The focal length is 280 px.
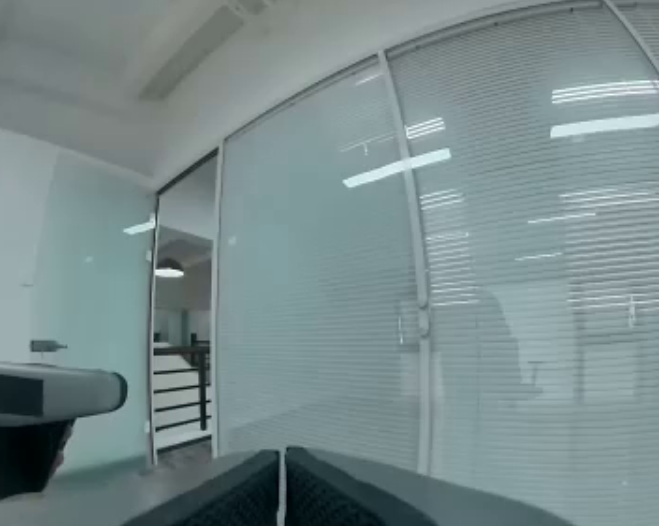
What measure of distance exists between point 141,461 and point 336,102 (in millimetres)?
2814

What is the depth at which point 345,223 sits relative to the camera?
1.21m

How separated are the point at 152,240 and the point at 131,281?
410mm

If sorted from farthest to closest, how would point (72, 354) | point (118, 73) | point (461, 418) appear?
1. point (118, 73)
2. point (72, 354)
3. point (461, 418)

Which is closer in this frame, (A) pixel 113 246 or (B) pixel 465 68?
(B) pixel 465 68

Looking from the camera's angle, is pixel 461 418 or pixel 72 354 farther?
pixel 72 354

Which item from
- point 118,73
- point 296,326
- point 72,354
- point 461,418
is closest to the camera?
point 461,418

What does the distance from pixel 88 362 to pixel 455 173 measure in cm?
243.2

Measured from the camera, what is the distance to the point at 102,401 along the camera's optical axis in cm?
10.1

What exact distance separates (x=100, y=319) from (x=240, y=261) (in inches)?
49.64

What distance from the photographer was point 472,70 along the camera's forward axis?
107.3 centimetres

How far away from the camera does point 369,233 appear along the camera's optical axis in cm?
115.1

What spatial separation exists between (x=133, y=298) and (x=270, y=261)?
137.5cm

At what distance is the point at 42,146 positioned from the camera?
1.46 meters

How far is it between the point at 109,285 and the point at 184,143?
1.30 metres

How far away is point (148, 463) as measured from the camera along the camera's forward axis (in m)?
1.64

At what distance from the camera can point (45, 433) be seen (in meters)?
0.10

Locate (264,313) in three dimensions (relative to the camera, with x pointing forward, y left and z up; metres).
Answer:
(1.337, 0.313, -0.244)

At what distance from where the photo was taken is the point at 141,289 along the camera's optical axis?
197.5 cm

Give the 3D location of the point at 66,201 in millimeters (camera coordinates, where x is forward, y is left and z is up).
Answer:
(1576, 1898, 539)

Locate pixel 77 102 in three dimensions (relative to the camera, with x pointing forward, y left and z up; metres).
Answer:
(1.791, 2.108, 1.529)

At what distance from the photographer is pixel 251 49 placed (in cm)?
191.1
